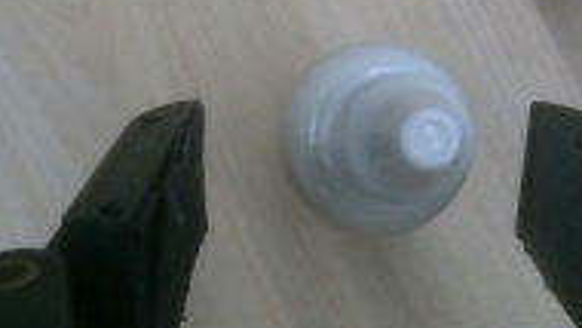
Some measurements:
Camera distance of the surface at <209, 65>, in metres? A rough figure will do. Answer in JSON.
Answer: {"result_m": 0.15}
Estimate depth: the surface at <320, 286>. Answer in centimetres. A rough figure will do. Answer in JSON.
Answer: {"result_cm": 15}
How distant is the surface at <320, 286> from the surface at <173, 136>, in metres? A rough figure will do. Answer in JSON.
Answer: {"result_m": 0.08}
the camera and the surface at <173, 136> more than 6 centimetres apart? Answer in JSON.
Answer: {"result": true}
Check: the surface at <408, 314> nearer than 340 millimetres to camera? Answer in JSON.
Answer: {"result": true}
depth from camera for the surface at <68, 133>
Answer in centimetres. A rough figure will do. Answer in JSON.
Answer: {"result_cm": 15}
